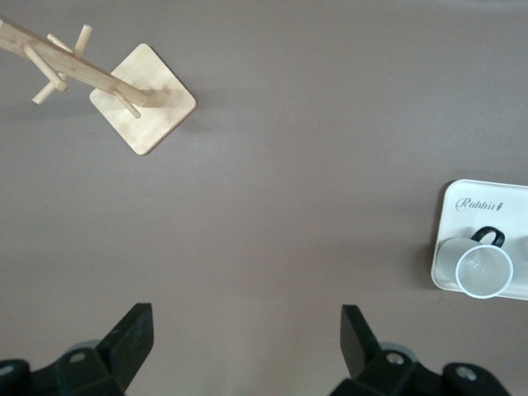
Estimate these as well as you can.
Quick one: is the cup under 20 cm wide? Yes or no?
yes
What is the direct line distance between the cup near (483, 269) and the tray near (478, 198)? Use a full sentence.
Between the cup and the tray, the distance is 13.9 cm.
